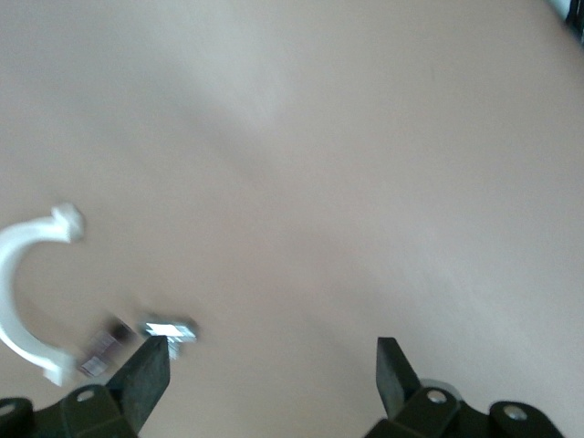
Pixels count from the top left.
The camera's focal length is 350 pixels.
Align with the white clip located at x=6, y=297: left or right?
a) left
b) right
a)
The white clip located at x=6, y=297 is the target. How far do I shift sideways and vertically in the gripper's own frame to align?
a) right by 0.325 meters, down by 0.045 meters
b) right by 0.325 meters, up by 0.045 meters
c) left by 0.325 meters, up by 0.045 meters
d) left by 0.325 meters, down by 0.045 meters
d)
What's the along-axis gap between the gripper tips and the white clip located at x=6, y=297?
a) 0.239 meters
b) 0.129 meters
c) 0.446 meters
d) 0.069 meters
a)
